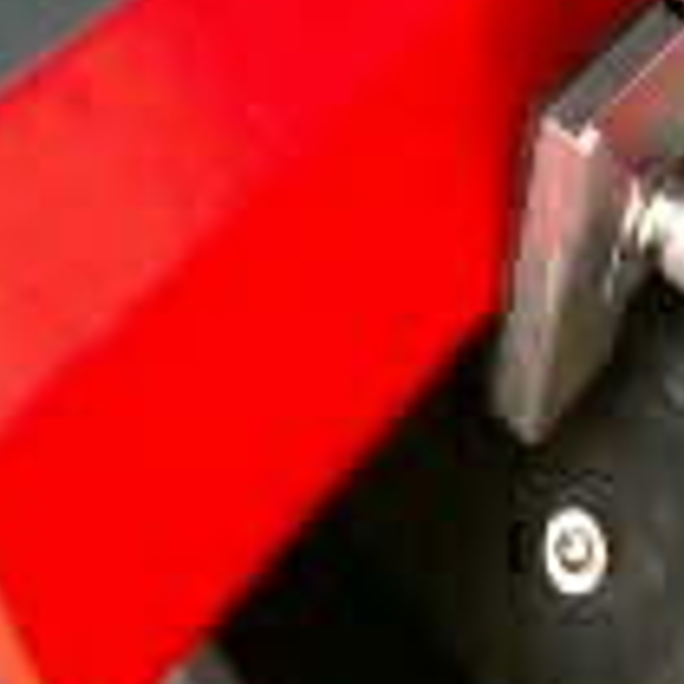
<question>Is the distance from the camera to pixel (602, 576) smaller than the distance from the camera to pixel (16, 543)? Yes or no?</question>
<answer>no</answer>
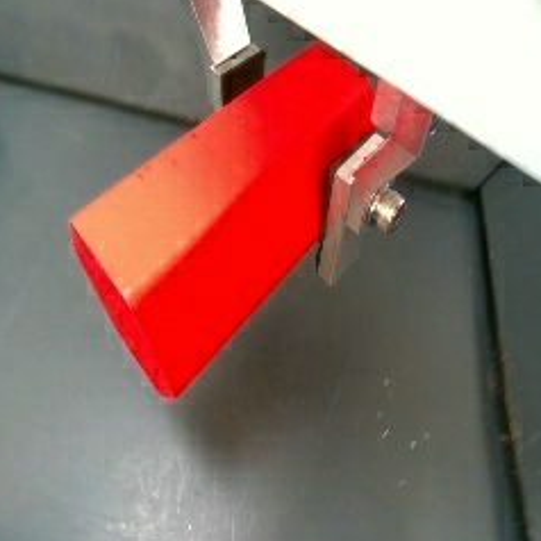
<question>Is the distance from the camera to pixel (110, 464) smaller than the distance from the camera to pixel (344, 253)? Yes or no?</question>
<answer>no</answer>
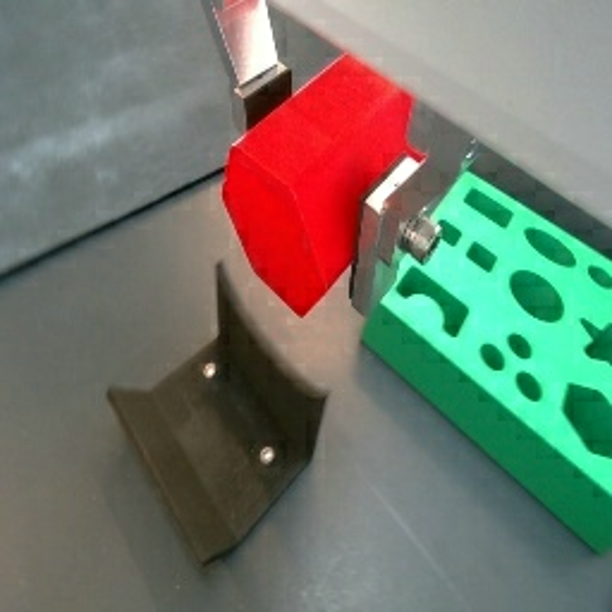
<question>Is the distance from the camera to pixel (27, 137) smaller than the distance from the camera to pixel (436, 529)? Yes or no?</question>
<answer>no</answer>
